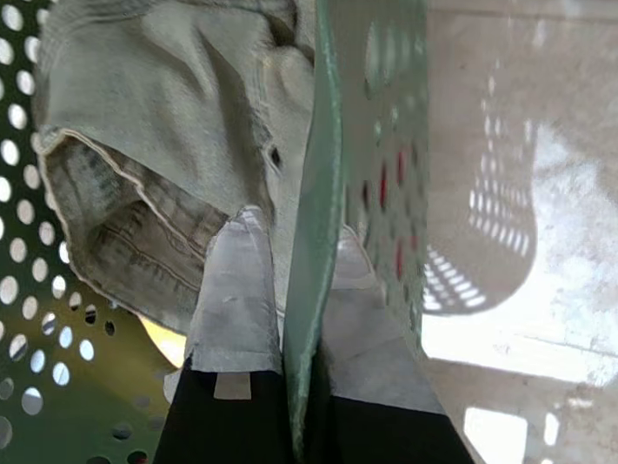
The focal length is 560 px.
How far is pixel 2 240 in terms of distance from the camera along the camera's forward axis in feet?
0.848

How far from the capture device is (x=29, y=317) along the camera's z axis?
0.279m

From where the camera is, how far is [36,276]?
281 mm

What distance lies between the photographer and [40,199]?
283mm

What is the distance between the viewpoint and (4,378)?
0.263 metres

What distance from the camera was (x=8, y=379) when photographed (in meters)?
0.266

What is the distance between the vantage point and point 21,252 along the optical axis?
27.0 centimetres

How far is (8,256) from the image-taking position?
26.3cm

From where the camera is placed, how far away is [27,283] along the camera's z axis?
10.83 inches
